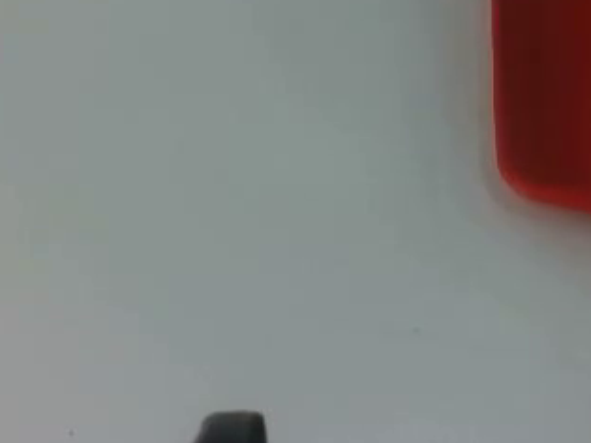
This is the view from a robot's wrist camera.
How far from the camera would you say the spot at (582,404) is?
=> 43.9 cm
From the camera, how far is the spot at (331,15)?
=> 57.5 cm
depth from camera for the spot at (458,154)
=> 51.6 cm
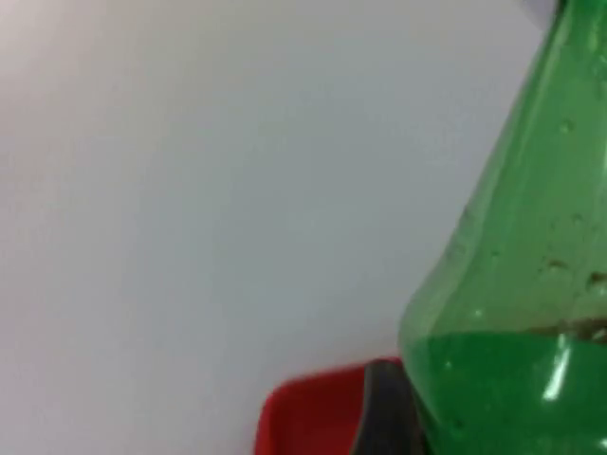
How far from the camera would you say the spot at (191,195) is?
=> 42.3 cm
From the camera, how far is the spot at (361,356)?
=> 38.1 cm
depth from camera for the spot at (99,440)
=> 34.4 cm
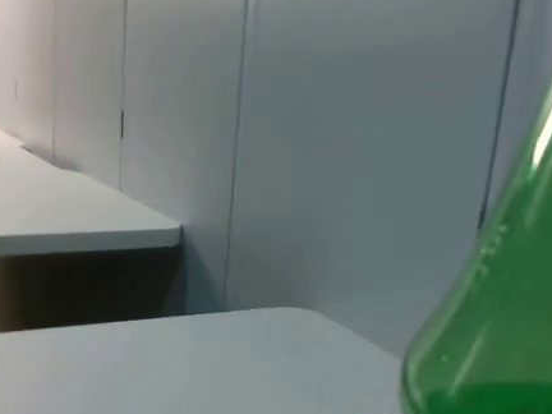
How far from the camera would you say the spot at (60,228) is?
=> 97.1 cm
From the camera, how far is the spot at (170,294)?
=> 106.4 cm
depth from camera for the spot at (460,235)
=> 58.2 cm
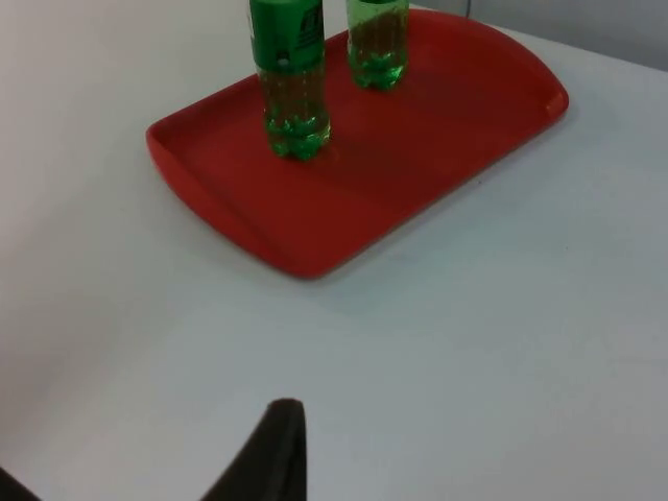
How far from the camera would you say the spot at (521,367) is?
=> 44.3 cm
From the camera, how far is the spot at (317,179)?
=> 58.0 cm
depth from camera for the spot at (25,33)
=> 78.2 cm
